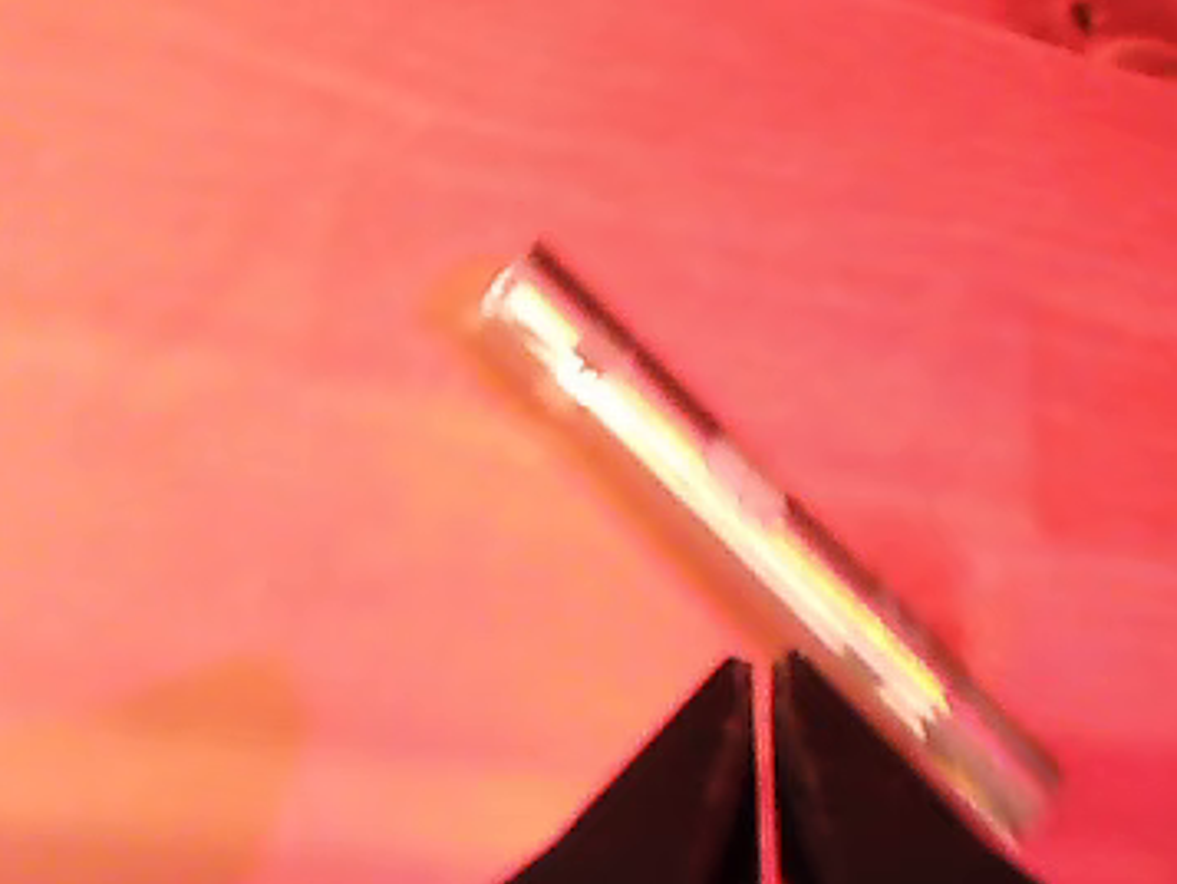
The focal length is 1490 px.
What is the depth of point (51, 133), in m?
0.204
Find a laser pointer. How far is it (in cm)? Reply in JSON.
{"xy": [756, 542], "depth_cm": 21.2}
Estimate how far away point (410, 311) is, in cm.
21.8
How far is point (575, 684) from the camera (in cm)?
21.2
